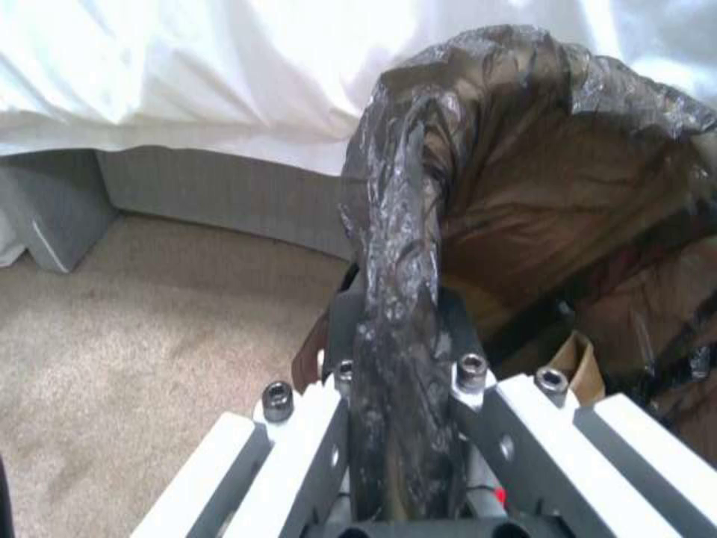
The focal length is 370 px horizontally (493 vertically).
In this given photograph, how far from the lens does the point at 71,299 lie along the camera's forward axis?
1.675 feet

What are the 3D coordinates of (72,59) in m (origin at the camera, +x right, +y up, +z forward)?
(-0.259, 0.145, 0.325)

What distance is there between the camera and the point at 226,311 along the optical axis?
520mm

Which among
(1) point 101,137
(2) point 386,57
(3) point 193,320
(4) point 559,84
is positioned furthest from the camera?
(3) point 193,320

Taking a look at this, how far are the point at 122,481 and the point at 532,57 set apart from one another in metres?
0.47

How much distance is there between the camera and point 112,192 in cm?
57.8

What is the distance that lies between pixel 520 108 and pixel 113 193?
2.076 feet

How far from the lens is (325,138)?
35.4 centimetres

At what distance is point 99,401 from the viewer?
0.43 meters

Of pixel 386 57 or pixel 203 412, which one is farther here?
pixel 203 412

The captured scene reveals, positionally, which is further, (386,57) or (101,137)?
(101,137)

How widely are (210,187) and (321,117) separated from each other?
276 millimetres

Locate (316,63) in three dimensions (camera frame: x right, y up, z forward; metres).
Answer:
(-0.037, 0.137, 0.317)

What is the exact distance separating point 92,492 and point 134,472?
0.133 ft

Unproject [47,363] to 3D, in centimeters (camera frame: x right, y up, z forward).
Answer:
(-39.3, -8.6, 45.5)

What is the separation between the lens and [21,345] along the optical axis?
46.7cm

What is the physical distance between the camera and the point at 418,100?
0.409 feet

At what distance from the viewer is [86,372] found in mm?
453

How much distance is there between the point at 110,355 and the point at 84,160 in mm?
229

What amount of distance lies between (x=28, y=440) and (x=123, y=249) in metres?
0.23

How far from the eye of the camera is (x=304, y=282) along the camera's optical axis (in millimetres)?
556

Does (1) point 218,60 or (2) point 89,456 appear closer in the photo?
(1) point 218,60

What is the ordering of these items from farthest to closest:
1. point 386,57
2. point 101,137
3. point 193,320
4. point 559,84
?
point 193,320 > point 101,137 > point 386,57 > point 559,84
